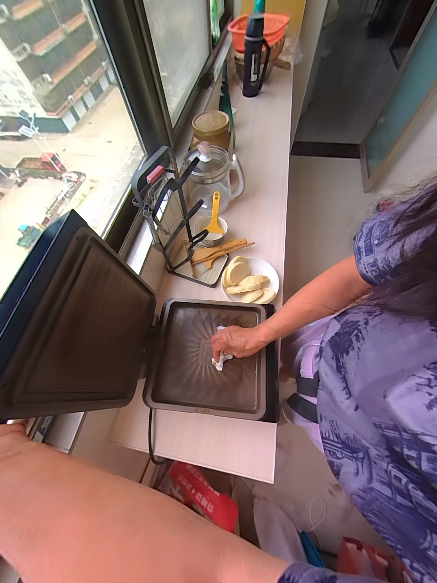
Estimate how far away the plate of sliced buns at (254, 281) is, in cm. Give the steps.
Opposite edges: (221, 279), (279, 279)
Real size ≈ 18.0 cm
Size in the image = 279 − 221 = 58 px
Focal length ≈ 200 px
Depth = focal length × real size ÷ size in the image = 200 × 18.0 ÷ 58 = 62.1 cm
